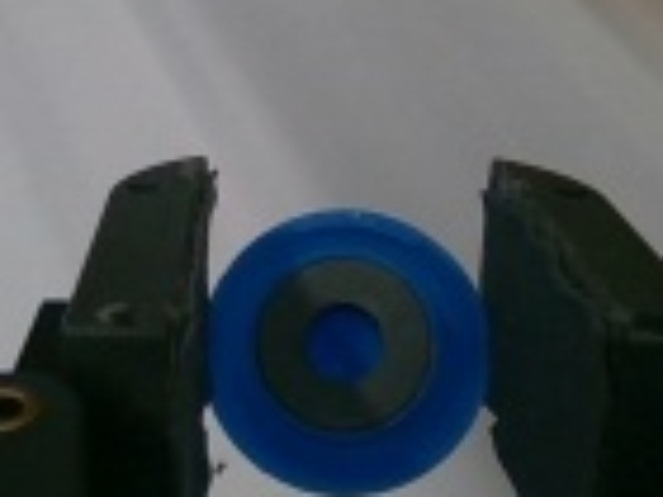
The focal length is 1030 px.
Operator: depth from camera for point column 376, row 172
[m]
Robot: 0.246 m.
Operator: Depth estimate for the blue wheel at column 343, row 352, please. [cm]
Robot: 9.0 cm.
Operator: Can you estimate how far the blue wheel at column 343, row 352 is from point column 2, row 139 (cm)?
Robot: 18.6 cm.
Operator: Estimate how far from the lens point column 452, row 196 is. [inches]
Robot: 9.5 in.
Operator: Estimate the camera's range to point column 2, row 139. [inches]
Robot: 9.9 in.
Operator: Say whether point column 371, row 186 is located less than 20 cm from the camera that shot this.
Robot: No.
